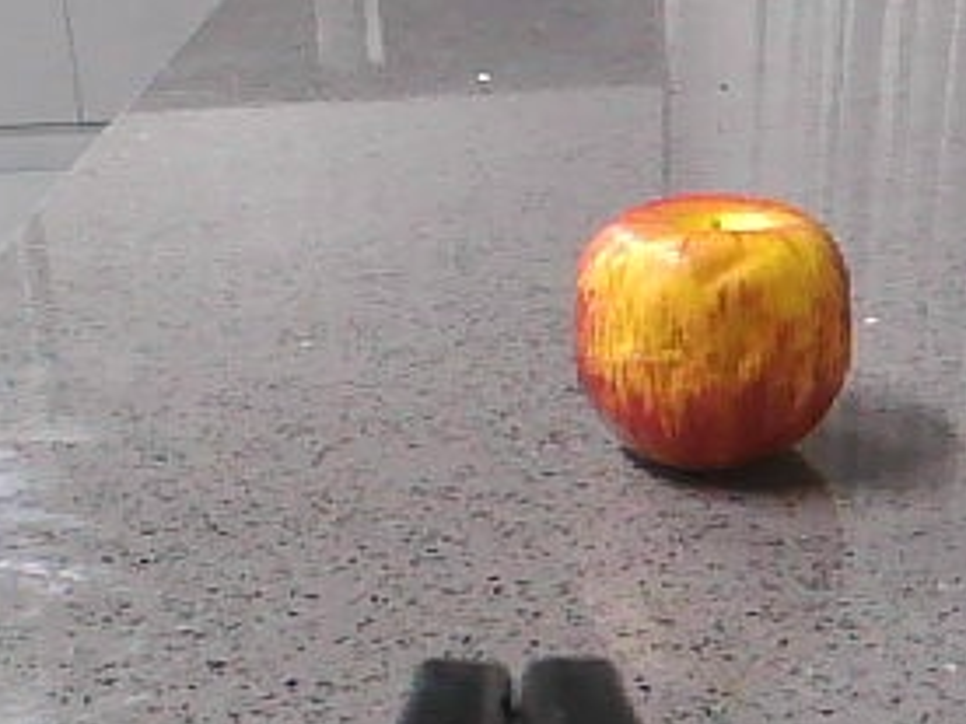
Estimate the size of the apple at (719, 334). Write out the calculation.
Actual span ≈ 7.0 cm
Opposite edges: (575, 334), (852, 334)
Apparent span = 852 - 575 = 277 px
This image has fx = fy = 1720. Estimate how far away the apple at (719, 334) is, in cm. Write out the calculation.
Distance = focal length * actual span / apparent span = 1720 * 7.0 / 277 = 43.5 cm
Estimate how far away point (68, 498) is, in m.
0.453
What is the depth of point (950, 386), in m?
0.494
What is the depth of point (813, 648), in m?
0.365
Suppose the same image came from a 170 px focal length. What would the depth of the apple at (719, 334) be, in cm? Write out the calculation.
Distance = focal length * actual span / apparent span = 170 * 7.0 / 277 = 4.3 cm
